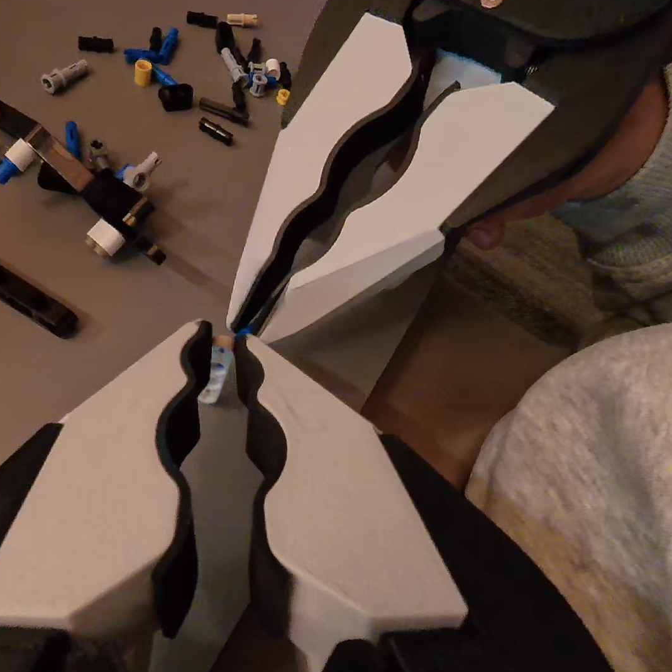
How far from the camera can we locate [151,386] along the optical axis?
0.100m

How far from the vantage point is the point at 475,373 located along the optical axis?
0.231 m

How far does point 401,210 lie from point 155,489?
0.106m

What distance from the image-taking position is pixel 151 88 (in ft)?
0.774

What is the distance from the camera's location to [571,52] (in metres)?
0.153

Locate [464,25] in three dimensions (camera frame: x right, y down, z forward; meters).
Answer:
(0.033, -0.087, 0.164)

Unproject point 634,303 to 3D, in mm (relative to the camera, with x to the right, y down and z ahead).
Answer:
(141, -13, 289)

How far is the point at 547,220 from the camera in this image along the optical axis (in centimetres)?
141.1

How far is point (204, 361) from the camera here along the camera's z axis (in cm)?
11.4

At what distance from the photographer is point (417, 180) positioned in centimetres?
15.3

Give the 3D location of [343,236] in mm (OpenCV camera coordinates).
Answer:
(0, -28, 153)

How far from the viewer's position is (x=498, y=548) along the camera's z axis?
0.077 meters

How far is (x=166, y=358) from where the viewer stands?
0.363ft
